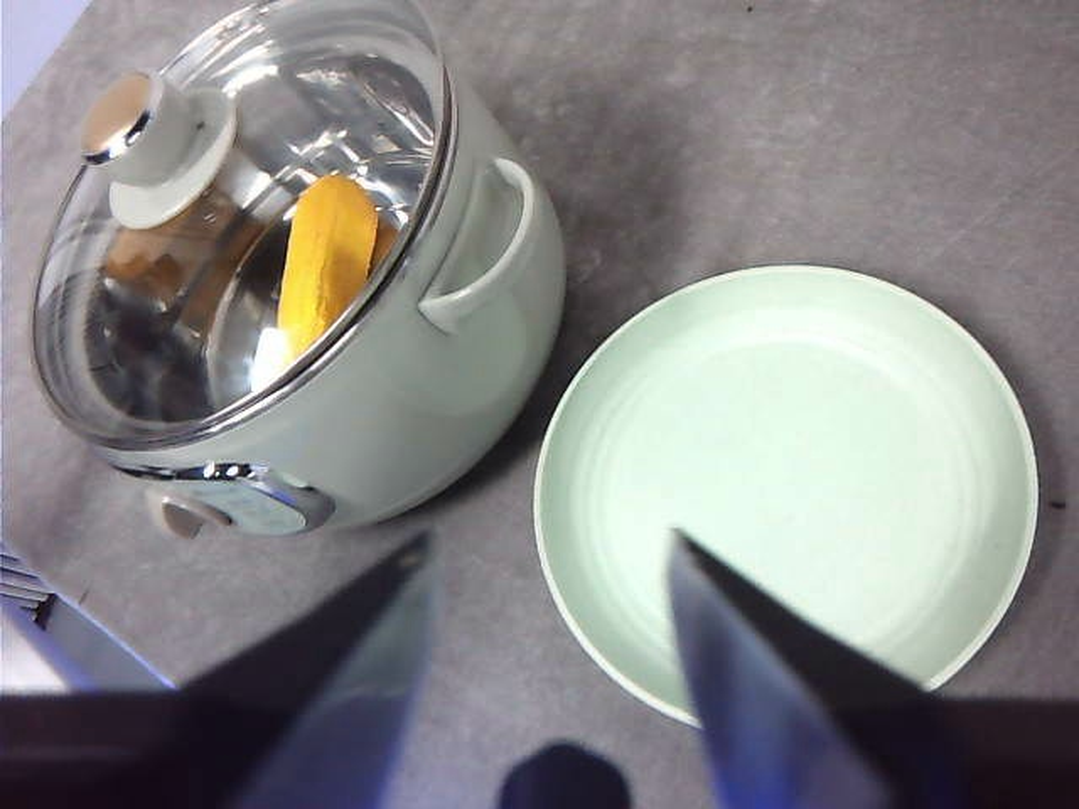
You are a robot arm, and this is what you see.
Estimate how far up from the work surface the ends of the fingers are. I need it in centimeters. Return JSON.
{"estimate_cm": 21.1}
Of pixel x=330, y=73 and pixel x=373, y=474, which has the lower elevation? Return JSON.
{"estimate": "pixel x=373, y=474"}
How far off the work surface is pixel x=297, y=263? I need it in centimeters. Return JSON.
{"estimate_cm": 8.8}
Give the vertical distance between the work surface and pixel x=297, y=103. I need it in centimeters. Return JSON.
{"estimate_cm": 9.9}
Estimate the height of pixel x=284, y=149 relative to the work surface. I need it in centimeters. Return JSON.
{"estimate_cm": 8.2}
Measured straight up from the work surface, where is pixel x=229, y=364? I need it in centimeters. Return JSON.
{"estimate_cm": 4.1}
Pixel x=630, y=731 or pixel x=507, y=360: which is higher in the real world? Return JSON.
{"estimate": "pixel x=507, y=360"}
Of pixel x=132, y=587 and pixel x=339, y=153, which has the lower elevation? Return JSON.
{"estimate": "pixel x=132, y=587"}
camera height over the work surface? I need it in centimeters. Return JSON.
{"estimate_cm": 33.3}
